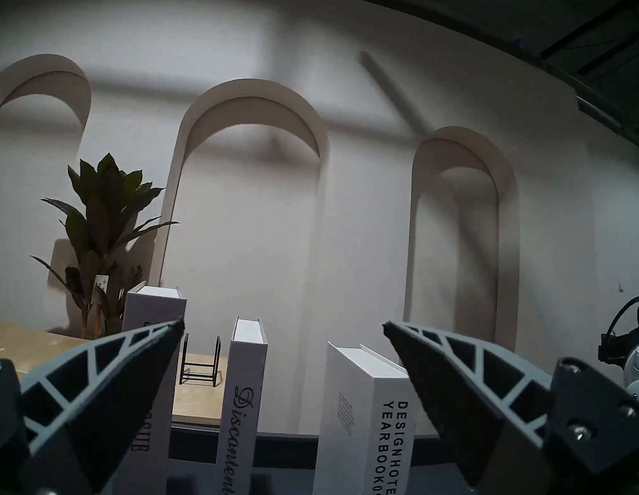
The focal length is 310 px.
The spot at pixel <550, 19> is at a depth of 3.3 m.
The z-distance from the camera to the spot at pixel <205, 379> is 1.0 m.
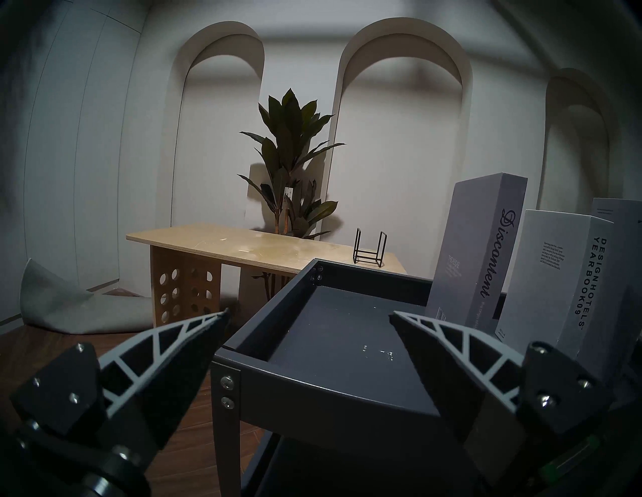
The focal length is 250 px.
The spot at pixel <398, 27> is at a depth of 1.3 m.
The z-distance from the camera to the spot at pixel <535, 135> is 1.2 m.
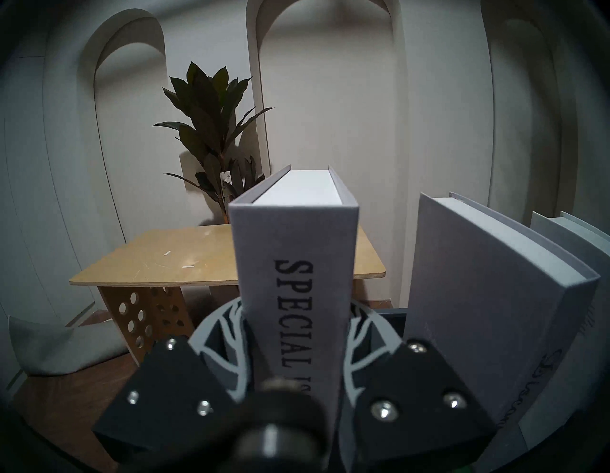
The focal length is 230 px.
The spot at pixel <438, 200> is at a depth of 0.2 m.
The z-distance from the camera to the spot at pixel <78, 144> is 1.3 m.
